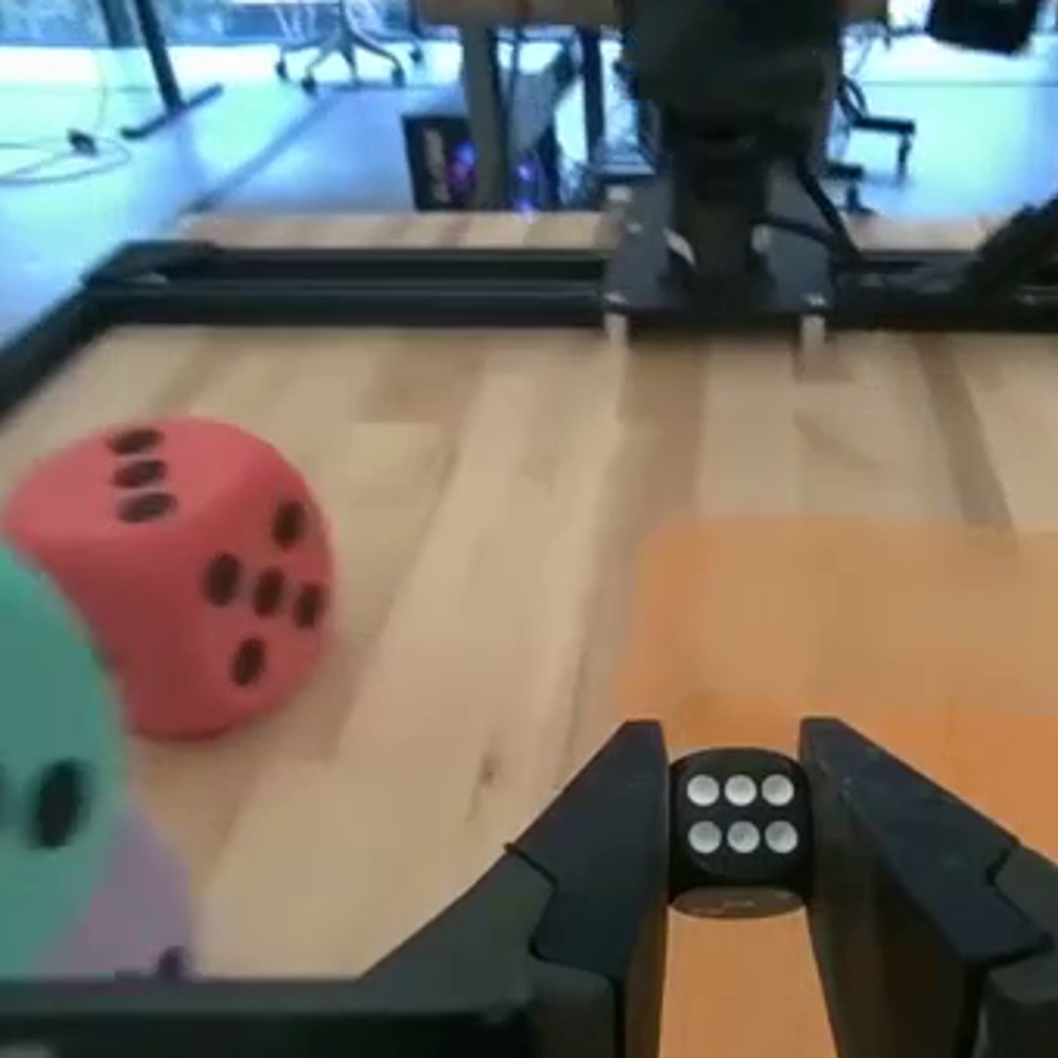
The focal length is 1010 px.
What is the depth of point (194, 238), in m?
0.69
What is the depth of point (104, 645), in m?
0.30
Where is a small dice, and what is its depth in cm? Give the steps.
Location: (739, 788)
Edge pixels: (740, 751), (740, 916)
Size in the image = 916 - 751 = 165 px
True size ~ 1.6 cm
Distance from the camera = focal length * true size / size in the image = 1010 * 1.6 / 165 = 9.8 cm
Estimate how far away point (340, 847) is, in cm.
29.9
